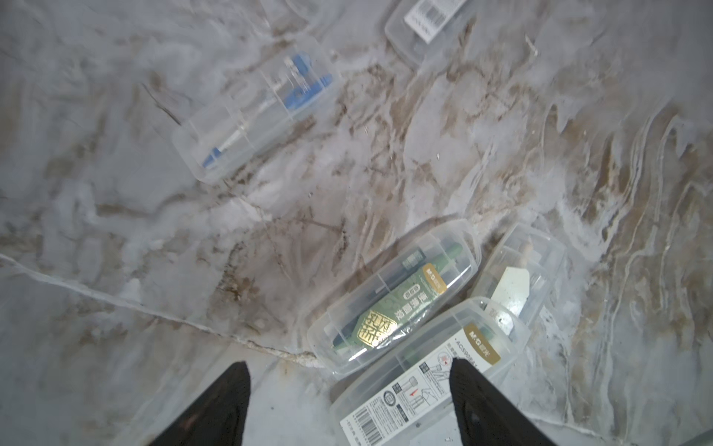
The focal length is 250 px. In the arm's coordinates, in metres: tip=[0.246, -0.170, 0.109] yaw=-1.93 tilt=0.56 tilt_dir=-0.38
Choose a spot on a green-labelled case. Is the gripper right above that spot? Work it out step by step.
Green-labelled case: at (393, 297)
Where the gripper would land: (351, 321)
Gap right in the image ≈ 0.029 m
Gap up in the image ≈ 0.015 m
Image right, in the arm's axes = (cos(yaw), sin(yaw)) = (cos(-1.93), sin(-1.93)) = (-0.352, -0.936)
Image up, in the arm's axes = (-sin(yaw), cos(yaw)) = (0.936, -0.352)
Move = gap right × image right + gap up × image up = 0.029 × (-0.352, -0.936) + 0.015 × (0.936, -0.352) = (0.004, -0.032) m
New position = tip + move = (0.246, -0.170) + (0.004, -0.032) = (0.250, -0.202) m
Distance to move = √(0.004² + (-0.032)²) = 0.032 m
Lined up (within 0.02 m)? 0.032 ≥ 0.02, so no
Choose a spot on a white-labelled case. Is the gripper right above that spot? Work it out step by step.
White-labelled case: at (416, 379)
Where the gripper would land: (351, 321)
Gap right in the image ≈ 0.041 m
Gap up in the image ≈ -0.030 m
Image right, in the arm's axes = (cos(yaw), sin(yaw)) = (cos(-1.93), sin(-1.93)) = (-0.352, -0.936)
Image up, in the arm's axes = (-sin(yaw), cos(yaw)) = (0.936, -0.352)
Move = gap right × image right + gap up × image up = 0.041 × (-0.352, -0.936) + (-0.030) × (0.936, -0.352) = (-0.043, -0.028) m
New position = tip + move = (0.246, -0.170) + (-0.043, -0.028) = (0.203, -0.198) m
Distance to move = √((-0.043)² + (-0.028)²) = 0.051 m
Lined up (within 0.02 m)? 0.051 ≥ 0.02, so no
